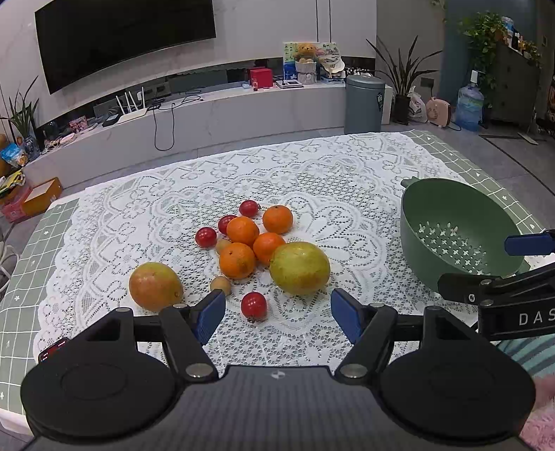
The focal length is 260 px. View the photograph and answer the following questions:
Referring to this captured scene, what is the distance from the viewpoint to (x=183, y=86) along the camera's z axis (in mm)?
1573

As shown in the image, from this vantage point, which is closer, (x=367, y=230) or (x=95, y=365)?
(x=95, y=365)

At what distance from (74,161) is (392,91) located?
2291 millimetres

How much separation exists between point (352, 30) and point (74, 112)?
214.0cm

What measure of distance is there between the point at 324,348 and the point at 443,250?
245 mm

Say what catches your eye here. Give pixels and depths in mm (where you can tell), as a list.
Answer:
- small brown fruit (220, 285)
- small red fruit (254, 305): 283 mm
- mango (155, 286): 275 mm
- white lace cloth (311, 172)

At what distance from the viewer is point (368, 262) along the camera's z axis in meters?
0.347

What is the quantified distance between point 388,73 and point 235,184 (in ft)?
6.169

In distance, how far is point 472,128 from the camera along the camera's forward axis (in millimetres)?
1825

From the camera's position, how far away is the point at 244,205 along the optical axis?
422 mm

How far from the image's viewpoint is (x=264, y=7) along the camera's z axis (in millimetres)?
1289

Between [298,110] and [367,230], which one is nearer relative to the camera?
[367,230]

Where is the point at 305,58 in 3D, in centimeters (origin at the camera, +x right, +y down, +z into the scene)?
(19.2, -113.9, 153.0)

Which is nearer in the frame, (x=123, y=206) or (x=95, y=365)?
(x=95, y=365)

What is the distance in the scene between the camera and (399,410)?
42 mm

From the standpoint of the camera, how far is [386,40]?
5.083ft

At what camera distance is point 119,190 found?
53.5 cm

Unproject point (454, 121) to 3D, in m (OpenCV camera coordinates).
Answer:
(1.669, -0.990, 1.935)
